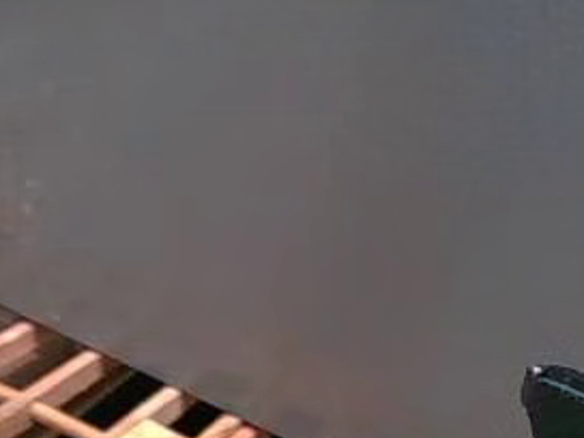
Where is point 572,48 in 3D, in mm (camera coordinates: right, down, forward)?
(83, -51, 283)

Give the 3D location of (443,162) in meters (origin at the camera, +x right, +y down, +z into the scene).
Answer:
(0.051, -0.019, 0.314)

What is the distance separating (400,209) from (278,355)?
3.76 inches

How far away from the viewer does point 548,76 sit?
28.9 centimetres

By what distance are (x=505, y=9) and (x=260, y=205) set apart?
12.2 cm

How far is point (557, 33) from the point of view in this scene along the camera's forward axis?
0.28 m

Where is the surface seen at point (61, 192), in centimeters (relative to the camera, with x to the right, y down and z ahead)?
(-11.3, -1.3, 41.8)

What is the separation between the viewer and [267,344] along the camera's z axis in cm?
38.5

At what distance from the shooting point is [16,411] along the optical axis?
37.7 centimetres

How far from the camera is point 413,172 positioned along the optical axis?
1.053ft

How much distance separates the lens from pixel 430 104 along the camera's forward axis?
0.31 meters

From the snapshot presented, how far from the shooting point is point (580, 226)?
11.79 inches

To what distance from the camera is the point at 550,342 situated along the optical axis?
0.32m

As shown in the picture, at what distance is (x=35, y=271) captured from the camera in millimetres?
439
